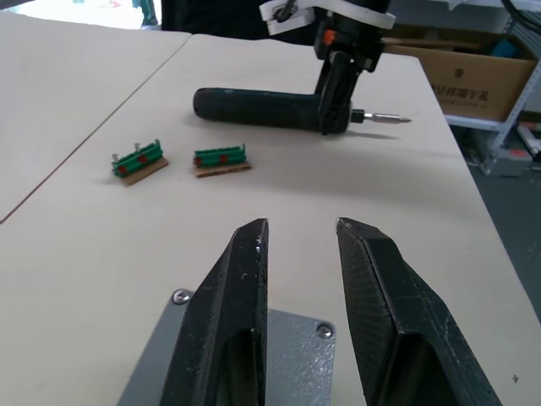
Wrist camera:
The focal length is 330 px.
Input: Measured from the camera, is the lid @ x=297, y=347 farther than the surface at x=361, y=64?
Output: No.
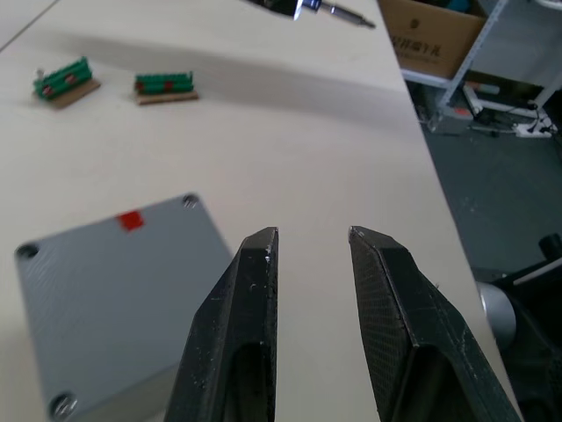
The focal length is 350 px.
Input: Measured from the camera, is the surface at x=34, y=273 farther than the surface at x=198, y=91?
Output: No.
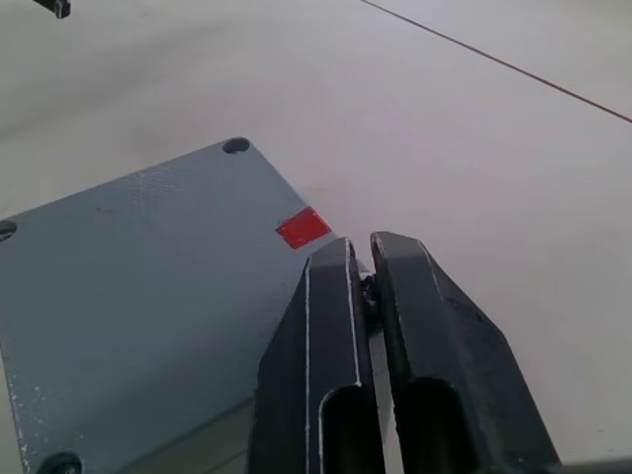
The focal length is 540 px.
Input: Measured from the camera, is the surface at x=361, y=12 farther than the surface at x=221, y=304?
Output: Yes.
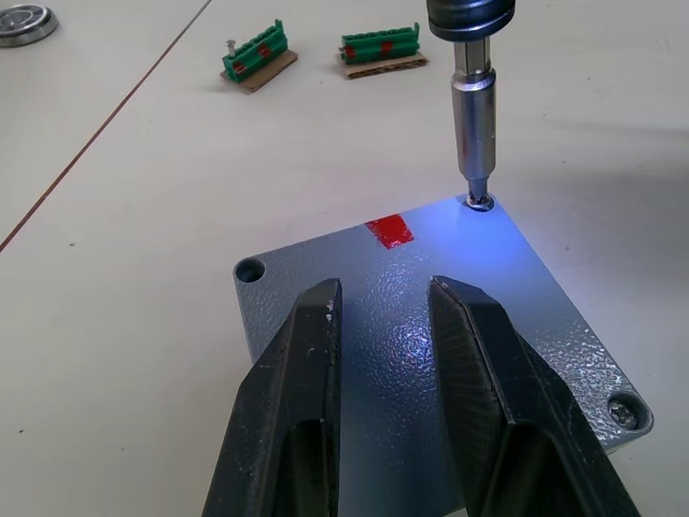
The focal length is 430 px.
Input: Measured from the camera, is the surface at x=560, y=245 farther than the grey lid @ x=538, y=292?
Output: Yes.
